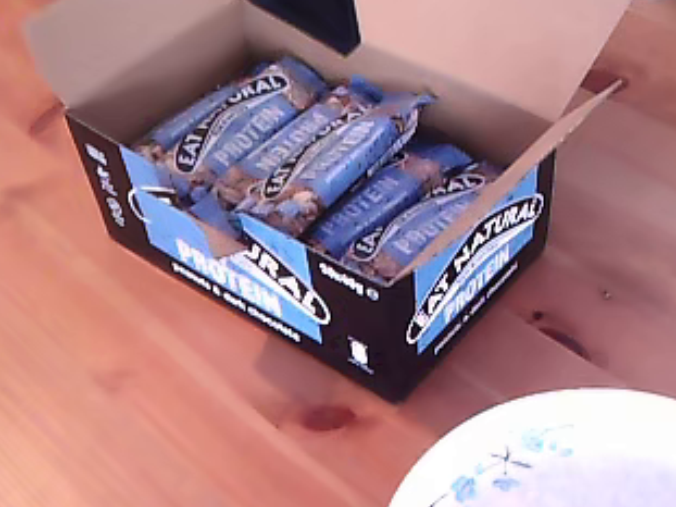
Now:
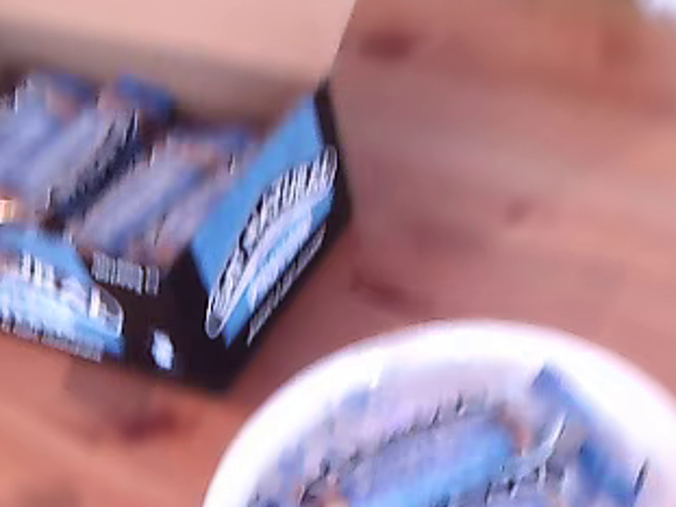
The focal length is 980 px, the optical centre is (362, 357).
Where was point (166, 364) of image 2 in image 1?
[358, 362]
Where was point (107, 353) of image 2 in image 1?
[306, 336]
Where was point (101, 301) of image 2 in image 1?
[312, 299]
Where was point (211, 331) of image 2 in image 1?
[410, 339]
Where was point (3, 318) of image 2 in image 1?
[216, 284]
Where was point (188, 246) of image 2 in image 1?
[407, 273]
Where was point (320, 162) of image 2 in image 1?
[530, 200]
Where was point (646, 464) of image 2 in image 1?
out of view
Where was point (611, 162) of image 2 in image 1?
out of view
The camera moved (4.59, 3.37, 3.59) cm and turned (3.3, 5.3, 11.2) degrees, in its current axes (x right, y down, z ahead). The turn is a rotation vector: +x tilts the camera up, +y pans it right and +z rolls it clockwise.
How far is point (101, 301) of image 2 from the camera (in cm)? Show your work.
Match in image 1: (312, 299)
Lens distortion: small
Without the rotation = (312, 299) rotated by (-3.3, -5.3, -11.2) degrees = (216, 375)
Shift in x = 216 − 101 = 115 px
Pixels from centre = 216 − 362 = -146 px
Depth = (focal length × move right − pixels from centre × move ahead) / shift = (980 × 4.59 − (-146) × 3.59) / 115 = (4498.2 − (-524.14)) / 115 = 5022.34 / 115 = 43.7 cm
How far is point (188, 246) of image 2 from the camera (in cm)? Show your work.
Match in image 1: (407, 273)
Lens distortion: small
Without the rotation = (407, 273) rotated by (-3.3, -5.3, -11.2) degrees = (305, 331)
Shift in x = 305 − 188 = 117 px
Pixels from centre = 305 − 362 = -57 px
Depth = (focal length × move right − pixels from centre × move ahead) / shift = (980 × 4.59 − (-57) × 3.59) / 117 = (4498.2 − (-204.63)) / 117 = 4702.83 / 117 = 40.2 cm
